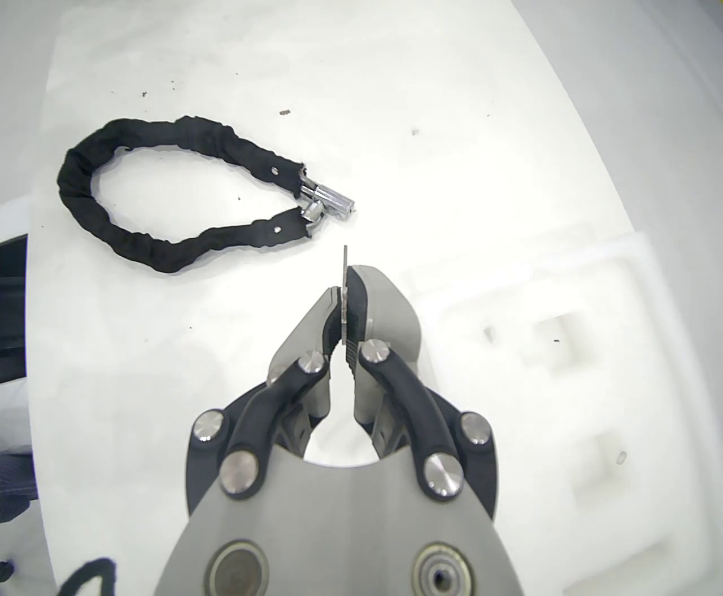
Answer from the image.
Input: Distance of pixel x=167, y=454 from the lens? Roughly is fine.
Output: 21 centimetres
Input: Judging from the image, how far is pixel x=602, y=116 from pixel x=181, y=478? Roughly is fine.
Output: 168 centimetres
Input: What is the depth value of pixel x=236, y=116? Roughly is fine.
Output: 28 centimetres
